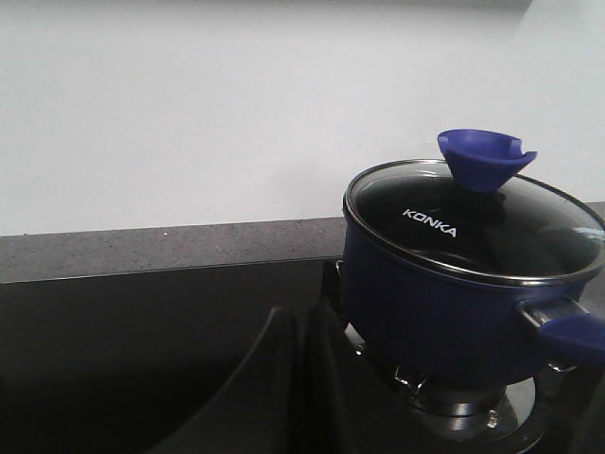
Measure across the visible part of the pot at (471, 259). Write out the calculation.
Real size ≈ 16.6 cm
Opposite edges: (473, 130), (473, 387)
Size in the image = 387 − 130 = 257 px
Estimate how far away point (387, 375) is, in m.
0.319
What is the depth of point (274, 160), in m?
0.554
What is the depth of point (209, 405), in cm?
6.6
